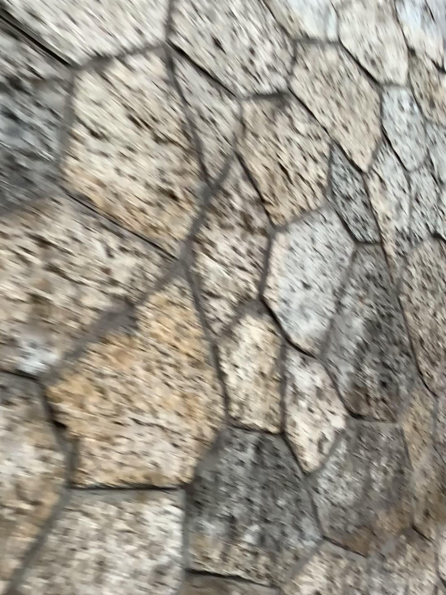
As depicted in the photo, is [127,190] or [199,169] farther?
[199,169]

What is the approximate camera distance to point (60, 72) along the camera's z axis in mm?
1031

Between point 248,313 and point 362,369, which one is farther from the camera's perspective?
point 362,369

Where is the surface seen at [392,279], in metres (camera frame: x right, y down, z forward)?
(0.62, -0.04, 1.80)

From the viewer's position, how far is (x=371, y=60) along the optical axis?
1.81m

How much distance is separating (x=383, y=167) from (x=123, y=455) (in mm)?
1356

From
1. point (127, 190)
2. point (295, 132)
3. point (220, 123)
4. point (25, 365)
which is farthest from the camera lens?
point (295, 132)

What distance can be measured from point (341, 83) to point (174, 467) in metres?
1.32

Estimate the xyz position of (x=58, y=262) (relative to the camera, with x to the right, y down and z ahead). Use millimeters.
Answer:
(-331, -57, 1003)

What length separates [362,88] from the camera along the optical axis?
175 cm

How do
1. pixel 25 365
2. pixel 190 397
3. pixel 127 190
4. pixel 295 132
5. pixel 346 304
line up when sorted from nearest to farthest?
pixel 25 365, pixel 127 190, pixel 190 397, pixel 295 132, pixel 346 304

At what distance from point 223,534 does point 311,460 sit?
36 cm

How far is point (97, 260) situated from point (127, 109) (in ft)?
1.18

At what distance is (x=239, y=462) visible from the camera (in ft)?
4.22

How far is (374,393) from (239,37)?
1186 mm

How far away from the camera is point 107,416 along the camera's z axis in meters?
1.05

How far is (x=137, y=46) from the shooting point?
3.77ft

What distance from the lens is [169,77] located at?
1210 mm

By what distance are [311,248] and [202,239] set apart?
421 millimetres

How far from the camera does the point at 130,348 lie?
3.60 feet

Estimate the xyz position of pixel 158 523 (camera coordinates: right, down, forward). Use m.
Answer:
(-0.14, 0.52, 1.12)

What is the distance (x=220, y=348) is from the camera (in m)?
1.27

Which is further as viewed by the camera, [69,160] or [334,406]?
[334,406]
